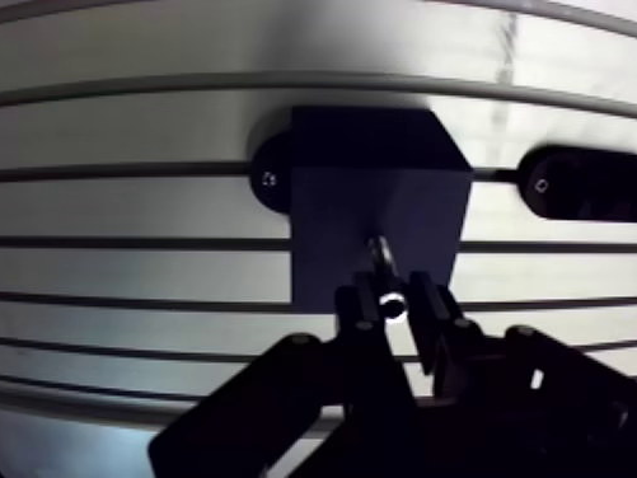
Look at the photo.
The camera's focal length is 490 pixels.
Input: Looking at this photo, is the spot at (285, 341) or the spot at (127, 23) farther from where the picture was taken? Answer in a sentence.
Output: Of the spot at (285, 341) and the spot at (127, 23), the more remote from the camera is the spot at (127, 23).
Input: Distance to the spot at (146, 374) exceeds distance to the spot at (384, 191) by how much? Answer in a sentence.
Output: The depth gap between the spot at (384, 191) and the farther spot at (146, 374) is 160 mm.
